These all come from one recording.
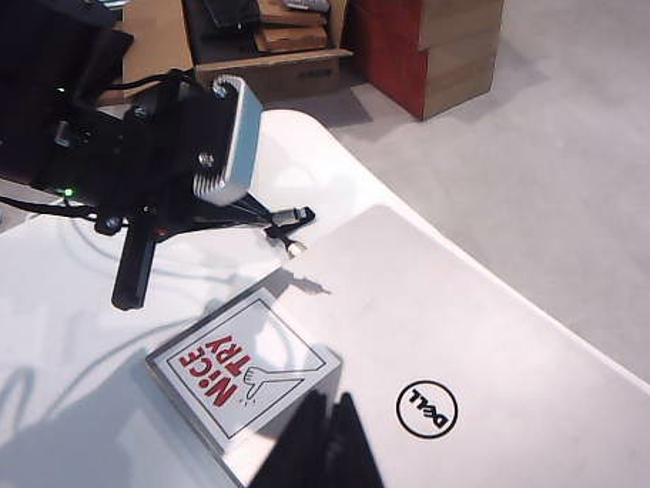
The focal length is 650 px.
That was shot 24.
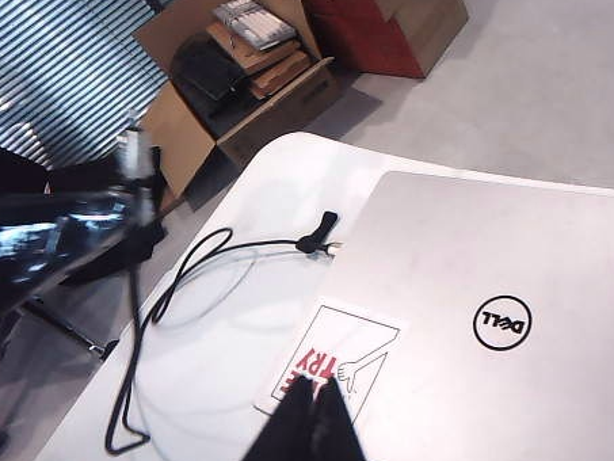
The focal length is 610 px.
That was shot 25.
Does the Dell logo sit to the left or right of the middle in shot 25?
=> right
